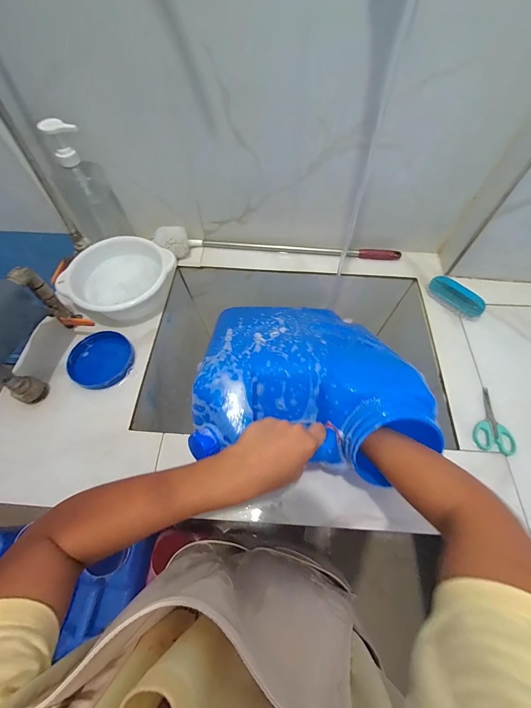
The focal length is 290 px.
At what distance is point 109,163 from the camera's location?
0.577 m

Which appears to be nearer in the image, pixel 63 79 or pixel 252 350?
pixel 252 350

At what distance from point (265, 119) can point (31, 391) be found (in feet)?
2.131

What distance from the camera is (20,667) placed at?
0.190 metres

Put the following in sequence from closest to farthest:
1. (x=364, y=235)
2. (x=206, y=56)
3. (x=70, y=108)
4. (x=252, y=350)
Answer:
(x=252, y=350)
(x=206, y=56)
(x=70, y=108)
(x=364, y=235)

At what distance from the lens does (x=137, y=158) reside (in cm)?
57.2

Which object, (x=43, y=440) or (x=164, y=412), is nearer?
(x=43, y=440)

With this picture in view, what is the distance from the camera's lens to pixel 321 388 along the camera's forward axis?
1.289 feet

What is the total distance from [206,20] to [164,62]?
3.46 inches

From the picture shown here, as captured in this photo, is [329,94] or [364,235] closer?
[329,94]

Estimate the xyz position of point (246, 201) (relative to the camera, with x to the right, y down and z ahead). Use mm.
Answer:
(-43, -343, 654)

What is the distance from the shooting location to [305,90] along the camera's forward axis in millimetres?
490

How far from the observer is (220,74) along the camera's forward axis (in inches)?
19.07

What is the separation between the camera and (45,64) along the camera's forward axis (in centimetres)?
48.3

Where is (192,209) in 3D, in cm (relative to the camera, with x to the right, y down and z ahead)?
(-16.8, -33.4, 66.9)

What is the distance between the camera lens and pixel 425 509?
0.289 m

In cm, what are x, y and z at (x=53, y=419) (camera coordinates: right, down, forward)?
(-39.0, 12.0, 53.2)

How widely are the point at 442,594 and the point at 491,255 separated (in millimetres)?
674

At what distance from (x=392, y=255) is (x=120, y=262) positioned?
63.4cm

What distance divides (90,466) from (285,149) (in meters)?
0.686

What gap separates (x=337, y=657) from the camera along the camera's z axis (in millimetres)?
210

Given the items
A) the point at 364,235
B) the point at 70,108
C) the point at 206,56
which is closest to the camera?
the point at 206,56

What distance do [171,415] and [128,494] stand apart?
38.6cm
